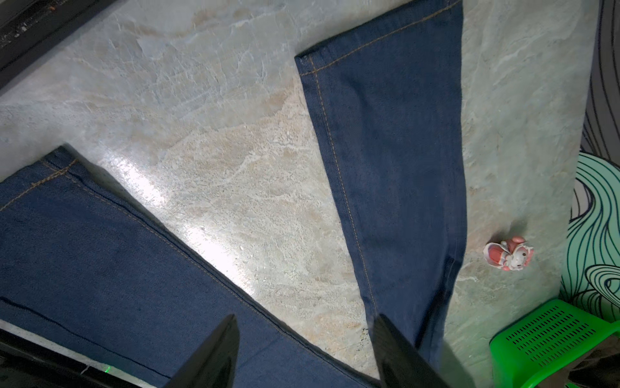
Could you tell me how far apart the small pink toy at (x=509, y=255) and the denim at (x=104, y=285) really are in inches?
21.0 inches.

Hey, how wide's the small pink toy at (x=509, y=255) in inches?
1.8 inches.

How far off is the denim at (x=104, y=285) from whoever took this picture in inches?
8.7 inches.

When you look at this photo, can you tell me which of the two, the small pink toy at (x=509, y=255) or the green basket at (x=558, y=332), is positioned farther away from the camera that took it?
The green basket.

